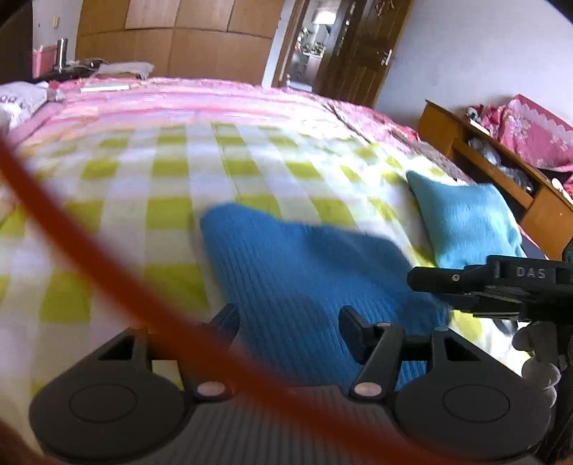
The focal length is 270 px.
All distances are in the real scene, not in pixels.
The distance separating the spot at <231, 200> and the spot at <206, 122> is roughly 33.6 cm.
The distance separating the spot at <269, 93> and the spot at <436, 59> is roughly 187.9 cm.
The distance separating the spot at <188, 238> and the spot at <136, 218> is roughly 7.1 cm.
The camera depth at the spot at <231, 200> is 33.5 cm.
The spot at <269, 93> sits 96.3 cm from the camera.
